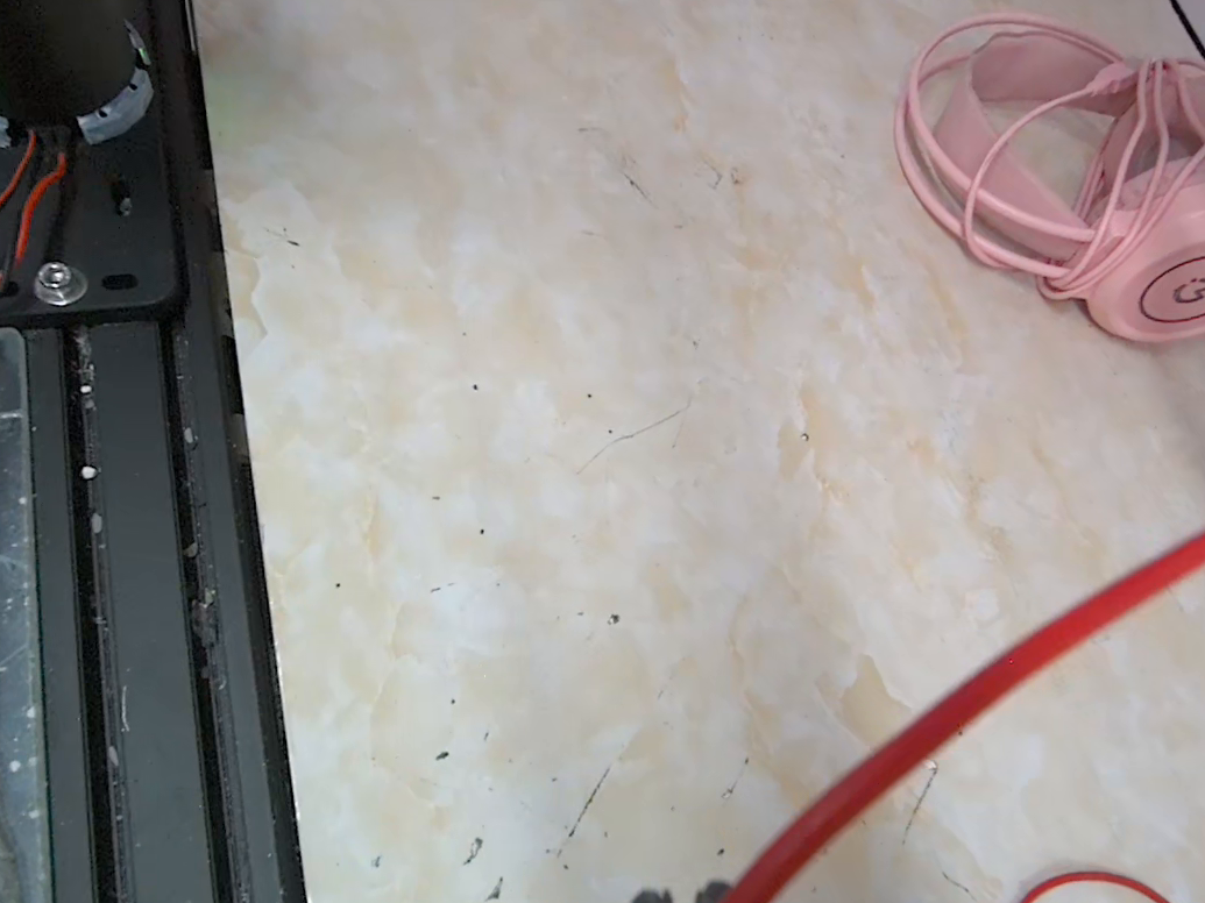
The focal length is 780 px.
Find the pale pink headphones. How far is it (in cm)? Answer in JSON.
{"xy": [1185, 229], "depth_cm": 38.9}
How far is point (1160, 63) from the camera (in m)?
0.457
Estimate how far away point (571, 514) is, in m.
0.318
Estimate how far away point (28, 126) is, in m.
0.286
